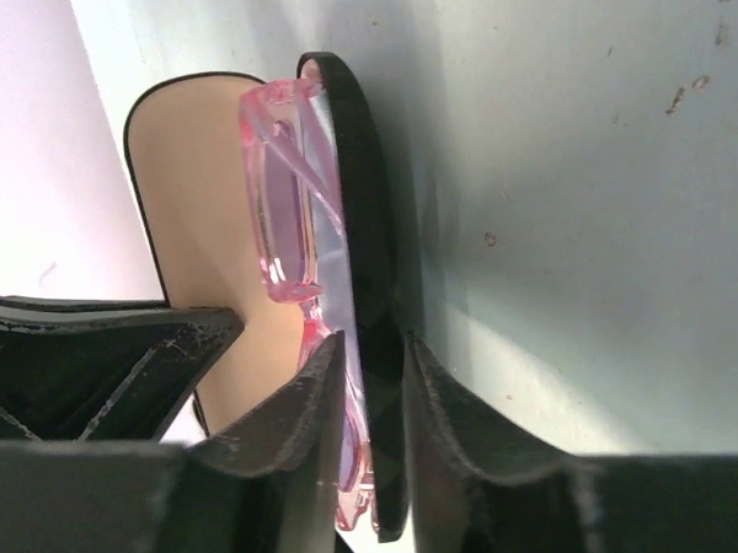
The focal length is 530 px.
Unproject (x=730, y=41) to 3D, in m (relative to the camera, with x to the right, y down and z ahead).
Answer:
(0.054, -0.035, 0.078)

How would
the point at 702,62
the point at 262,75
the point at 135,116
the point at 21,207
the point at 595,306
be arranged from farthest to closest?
the point at 21,207 → the point at 262,75 → the point at 135,116 → the point at 595,306 → the point at 702,62

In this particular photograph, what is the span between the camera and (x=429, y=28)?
0.426 feet

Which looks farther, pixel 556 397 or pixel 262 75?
pixel 262 75

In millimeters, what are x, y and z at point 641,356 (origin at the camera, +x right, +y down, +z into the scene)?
(57, 17, 108)

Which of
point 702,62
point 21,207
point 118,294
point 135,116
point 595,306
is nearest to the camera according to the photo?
point 702,62

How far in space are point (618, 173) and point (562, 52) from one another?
26 millimetres

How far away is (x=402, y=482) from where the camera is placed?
0.539ft

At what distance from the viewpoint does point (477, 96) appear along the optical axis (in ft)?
0.406

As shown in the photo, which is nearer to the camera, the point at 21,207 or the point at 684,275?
the point at 684,275

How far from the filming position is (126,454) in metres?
0.033

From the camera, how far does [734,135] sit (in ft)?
0.266

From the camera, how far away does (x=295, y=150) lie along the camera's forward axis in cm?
14.5

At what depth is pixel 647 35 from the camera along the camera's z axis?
0.287 ft

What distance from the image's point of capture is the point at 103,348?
178 mm

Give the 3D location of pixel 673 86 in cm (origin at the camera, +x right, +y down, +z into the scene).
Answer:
(5.0, -3.1, 8.6)

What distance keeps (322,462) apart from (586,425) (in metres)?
0.077

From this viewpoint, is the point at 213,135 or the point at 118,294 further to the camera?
the point at 118,294

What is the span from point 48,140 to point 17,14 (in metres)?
0.132

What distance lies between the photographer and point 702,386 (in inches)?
3.88

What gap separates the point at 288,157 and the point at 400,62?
0.131ft

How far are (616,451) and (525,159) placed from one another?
0.072m

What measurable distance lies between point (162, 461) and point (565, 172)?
0.326ft
